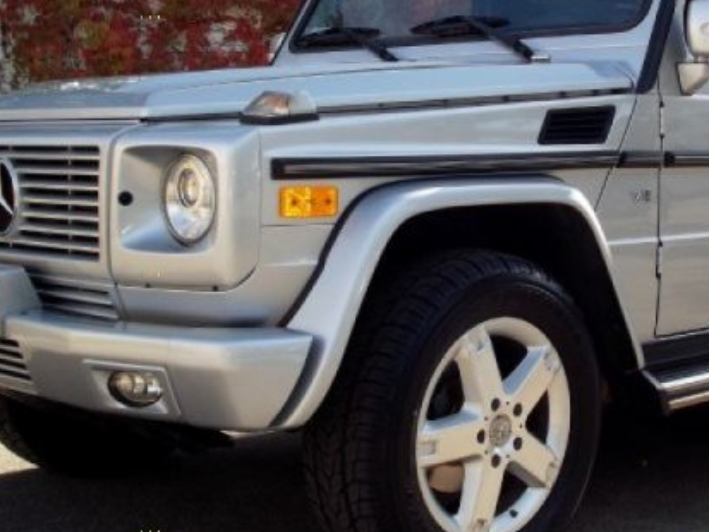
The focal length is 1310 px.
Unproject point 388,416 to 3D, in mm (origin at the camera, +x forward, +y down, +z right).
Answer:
(3098, 350, 82)

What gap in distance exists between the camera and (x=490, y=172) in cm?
340

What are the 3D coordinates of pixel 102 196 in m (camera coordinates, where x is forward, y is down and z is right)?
(3.21, -0.17, -0.60)

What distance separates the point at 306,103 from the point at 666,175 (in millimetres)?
1249

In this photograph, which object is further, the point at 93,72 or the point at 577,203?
the point at 93,72

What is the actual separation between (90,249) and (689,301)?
1.78 metres

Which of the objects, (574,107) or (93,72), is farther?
(93,72)

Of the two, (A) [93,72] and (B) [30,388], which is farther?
(A) [93,72]

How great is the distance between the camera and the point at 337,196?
10.4 ft

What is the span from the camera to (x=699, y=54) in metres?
3.75

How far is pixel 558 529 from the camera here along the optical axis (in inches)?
139

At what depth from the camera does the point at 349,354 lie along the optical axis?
10.4 feet

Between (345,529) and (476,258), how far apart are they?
74cm

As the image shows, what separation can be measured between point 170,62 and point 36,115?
20.3 ft

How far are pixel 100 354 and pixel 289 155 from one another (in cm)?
63

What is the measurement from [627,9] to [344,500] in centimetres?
174

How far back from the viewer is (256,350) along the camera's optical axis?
295cm

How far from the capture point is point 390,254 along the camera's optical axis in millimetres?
3420

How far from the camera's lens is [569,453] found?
354 centimetres

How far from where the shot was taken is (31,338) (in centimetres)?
326

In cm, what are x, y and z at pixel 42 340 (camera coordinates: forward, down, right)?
(324, 18, -74)
